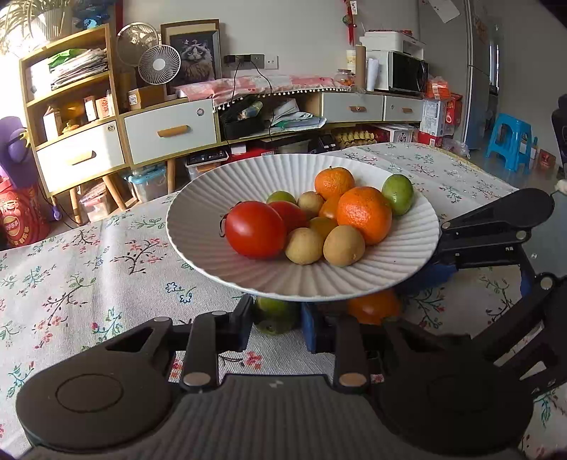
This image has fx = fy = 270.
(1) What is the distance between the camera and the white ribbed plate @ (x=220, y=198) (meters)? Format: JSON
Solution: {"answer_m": 0.231}
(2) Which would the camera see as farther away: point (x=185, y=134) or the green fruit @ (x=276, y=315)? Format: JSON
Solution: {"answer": "point (x=185, y=134)"}
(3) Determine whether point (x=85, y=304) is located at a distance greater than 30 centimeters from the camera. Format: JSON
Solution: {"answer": false}
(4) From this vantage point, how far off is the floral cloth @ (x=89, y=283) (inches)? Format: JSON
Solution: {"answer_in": 7.1}
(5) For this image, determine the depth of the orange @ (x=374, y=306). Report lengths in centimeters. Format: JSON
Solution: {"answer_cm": 13.0}
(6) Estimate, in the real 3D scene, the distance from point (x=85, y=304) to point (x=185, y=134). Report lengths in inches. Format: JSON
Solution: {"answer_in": 37.0}
